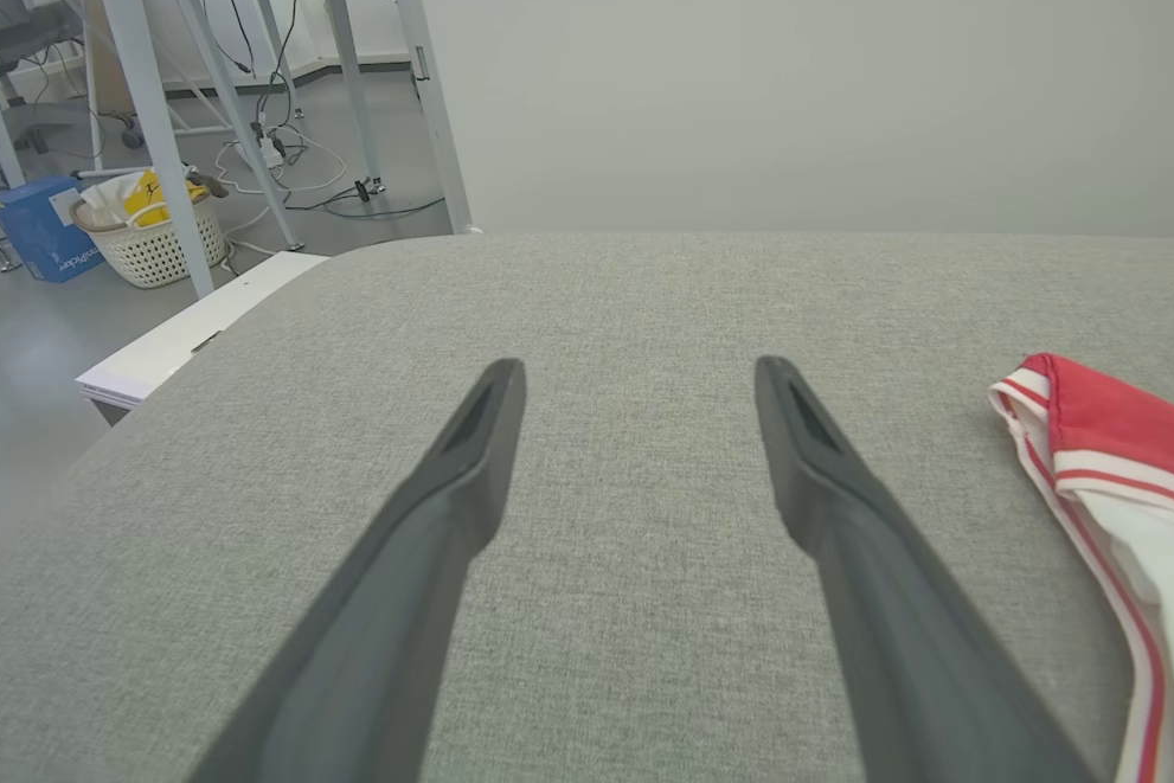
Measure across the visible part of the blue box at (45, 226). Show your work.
Actual span ≈ 23.0 cm
Opposite edges: (29, 181), (65, 280)
Span in the image = sqrt((65 - 29)^2 + (280 - 181)^2) = 105 px
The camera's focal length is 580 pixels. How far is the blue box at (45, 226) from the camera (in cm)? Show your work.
Distance = focal length * actual span / span in the image = 580 * 23.0 / 105 = 127.0 cm
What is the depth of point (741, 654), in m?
0.177
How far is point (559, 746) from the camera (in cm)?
16.3
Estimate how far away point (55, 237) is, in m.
1.255
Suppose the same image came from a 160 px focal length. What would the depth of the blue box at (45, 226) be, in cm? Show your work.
Distance = focal length * actual span / span in the image = 160 * 23.0 / 105 = 35.0 cm
